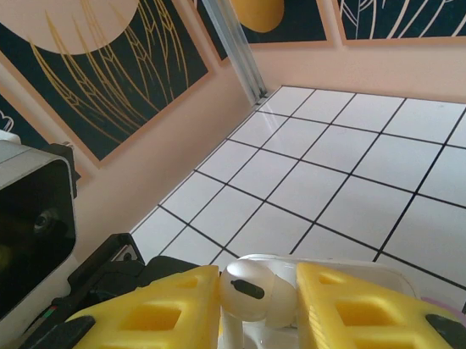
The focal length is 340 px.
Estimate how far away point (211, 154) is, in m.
0.709
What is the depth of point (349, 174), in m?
0.518
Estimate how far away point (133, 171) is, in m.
0.683
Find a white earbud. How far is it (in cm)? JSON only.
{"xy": [254, 295], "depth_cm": 8.2}
